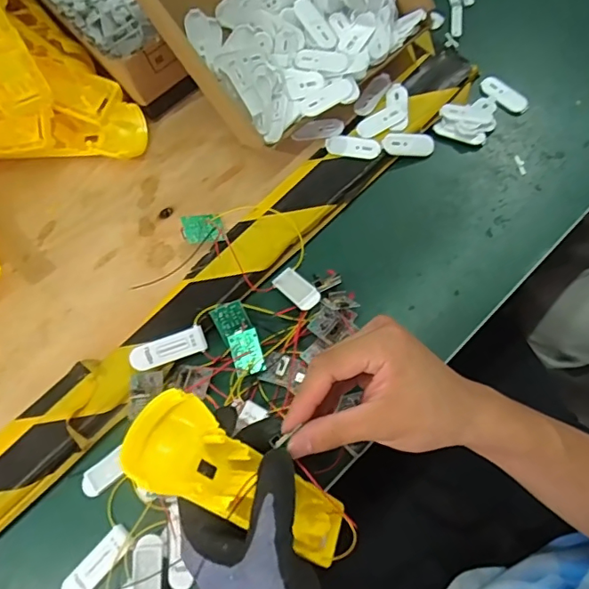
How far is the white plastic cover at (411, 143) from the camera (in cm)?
47.5
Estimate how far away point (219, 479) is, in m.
0.294
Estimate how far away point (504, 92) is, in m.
0.492
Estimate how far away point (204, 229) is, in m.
0.439
